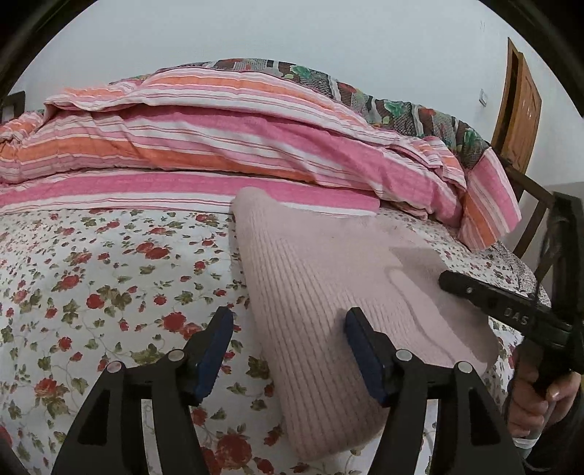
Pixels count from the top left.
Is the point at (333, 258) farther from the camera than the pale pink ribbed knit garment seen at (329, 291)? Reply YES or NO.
YES
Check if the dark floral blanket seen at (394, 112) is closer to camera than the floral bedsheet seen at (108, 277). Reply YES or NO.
NO
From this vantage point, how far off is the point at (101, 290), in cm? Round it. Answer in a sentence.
The camera is 15 cm from the point at (101, 290).
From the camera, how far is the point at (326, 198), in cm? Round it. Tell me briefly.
Somewhere near 40 cm.
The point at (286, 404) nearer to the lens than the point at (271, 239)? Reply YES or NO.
YES
